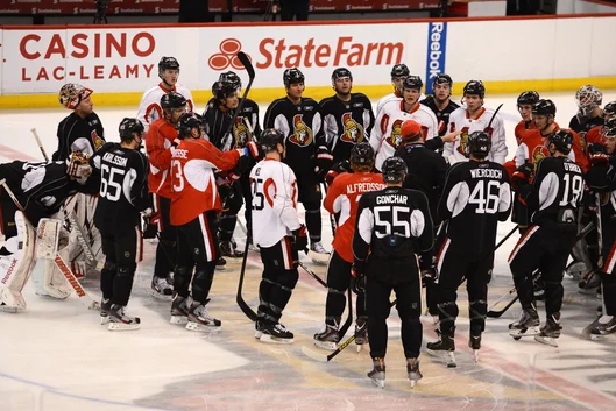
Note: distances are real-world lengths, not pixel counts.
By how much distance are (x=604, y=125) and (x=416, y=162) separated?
1342 millimetres

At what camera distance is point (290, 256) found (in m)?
16.1

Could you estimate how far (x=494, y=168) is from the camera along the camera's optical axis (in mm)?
15256

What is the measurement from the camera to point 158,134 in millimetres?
17984

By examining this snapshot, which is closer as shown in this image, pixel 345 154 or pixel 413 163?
pixel 413 163

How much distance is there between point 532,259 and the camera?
53.3 ft

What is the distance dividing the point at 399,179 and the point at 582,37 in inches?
883

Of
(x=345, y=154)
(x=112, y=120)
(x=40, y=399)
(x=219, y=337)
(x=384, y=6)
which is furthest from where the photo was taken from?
(x=384, y=6)

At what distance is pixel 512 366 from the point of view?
15.7 metres

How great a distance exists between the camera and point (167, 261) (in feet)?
60.5

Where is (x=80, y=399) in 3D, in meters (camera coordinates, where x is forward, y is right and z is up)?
(14.15, -1.31, -1.12)

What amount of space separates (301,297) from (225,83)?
1.81 m

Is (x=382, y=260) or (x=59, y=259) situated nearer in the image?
(x=382, y=260)

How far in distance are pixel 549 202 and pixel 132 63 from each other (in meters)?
16.3

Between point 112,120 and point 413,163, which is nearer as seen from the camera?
point 413,163

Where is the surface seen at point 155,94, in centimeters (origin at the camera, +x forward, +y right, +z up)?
(2039, -127, 92)

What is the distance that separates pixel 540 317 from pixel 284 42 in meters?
15.8

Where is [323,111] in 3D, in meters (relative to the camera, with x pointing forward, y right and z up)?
(20.17, 0.12, 0.77)

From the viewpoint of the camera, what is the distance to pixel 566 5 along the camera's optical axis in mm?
45360

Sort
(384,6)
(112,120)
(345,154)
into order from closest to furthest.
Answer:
(345,154) < (112,120) < (384,6)

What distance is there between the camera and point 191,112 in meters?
18.3

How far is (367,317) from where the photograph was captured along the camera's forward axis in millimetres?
14783

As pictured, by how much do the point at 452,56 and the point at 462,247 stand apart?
19956 millimetres
